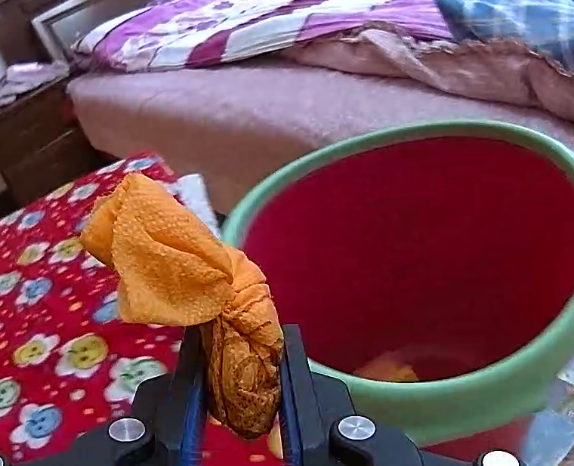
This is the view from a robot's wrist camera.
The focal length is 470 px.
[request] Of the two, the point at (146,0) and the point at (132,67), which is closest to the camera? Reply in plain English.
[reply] The point at (132,67).
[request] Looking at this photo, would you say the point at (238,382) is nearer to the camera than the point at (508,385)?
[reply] Yep.
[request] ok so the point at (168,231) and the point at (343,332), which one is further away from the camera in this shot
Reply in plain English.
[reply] The point at (343,332) is the farther one.
